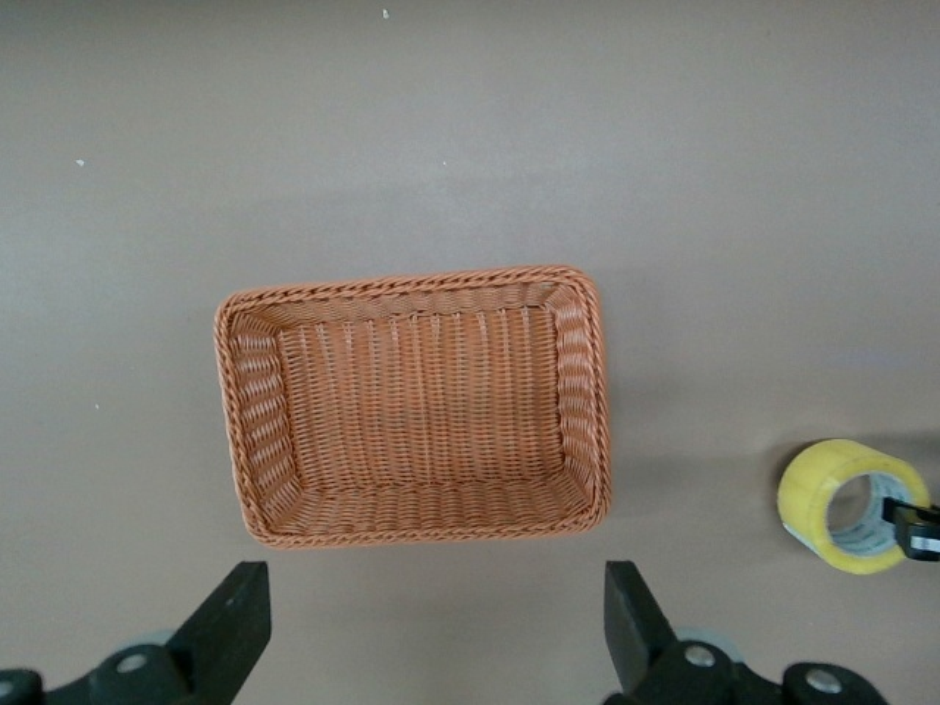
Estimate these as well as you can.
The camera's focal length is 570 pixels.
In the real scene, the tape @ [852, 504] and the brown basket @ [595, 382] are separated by thirty-one centimetres, point to point.
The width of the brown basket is twenty-four centimetres.
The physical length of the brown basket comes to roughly thirty-four centimetres.
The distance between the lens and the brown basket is fifty centimetres.
